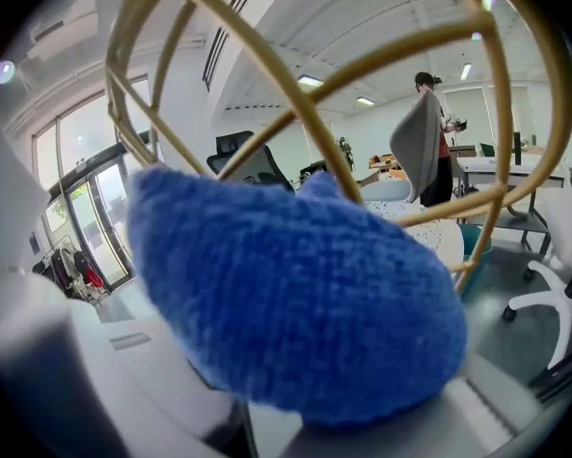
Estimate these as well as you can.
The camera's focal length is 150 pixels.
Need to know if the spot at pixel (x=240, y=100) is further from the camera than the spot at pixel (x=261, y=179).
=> yes
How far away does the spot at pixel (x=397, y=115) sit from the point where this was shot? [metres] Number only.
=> 3.30
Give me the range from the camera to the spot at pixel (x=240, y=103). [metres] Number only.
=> 2.53
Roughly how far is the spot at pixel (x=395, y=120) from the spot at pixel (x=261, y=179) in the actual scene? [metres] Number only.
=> 5.60
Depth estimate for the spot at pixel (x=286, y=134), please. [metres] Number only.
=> 3.70
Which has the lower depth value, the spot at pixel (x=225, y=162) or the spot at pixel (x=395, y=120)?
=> spot at pixel (x=225, y=162)
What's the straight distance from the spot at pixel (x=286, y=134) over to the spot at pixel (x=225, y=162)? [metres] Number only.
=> 3.56
